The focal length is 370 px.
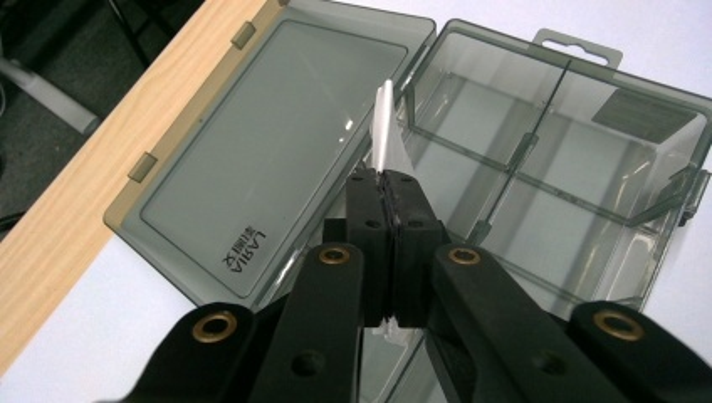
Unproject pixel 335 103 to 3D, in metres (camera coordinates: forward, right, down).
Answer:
(0.231, -0.013, -0.062)

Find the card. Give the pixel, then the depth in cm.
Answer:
[385, 140], 14.3 cm

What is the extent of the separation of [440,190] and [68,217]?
10.61 inches

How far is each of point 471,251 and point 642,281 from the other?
11.3 centimetres

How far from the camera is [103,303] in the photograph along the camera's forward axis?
21.8 cm

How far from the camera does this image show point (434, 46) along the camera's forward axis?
195 millimetres

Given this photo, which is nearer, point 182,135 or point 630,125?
point 630,125

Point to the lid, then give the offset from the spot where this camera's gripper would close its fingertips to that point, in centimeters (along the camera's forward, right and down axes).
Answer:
(269, 158), offset (11.4, -6.4, -2.9)

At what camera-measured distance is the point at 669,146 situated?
185 millimetres

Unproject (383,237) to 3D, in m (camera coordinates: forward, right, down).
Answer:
(0.088, 0.007, 0.009)

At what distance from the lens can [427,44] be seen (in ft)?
0.66

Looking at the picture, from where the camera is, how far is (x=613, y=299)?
0.17 metres

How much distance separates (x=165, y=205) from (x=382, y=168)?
0.16 metres

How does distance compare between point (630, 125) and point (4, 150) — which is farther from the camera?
point (4, 150)

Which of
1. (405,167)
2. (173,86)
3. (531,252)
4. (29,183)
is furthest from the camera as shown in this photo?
(29,183)

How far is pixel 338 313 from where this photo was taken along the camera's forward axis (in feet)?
0.20

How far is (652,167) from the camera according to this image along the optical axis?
190 millimetres

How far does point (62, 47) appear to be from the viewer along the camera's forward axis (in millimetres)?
1243

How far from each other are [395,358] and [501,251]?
77mm
